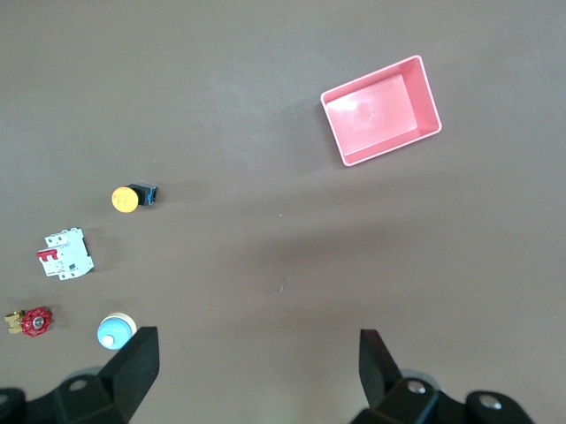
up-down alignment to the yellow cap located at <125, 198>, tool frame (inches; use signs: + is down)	-1.7
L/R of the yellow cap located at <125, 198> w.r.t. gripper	left
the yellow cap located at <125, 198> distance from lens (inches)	19.7
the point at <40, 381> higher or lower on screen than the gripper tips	lower
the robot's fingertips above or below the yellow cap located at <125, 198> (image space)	below
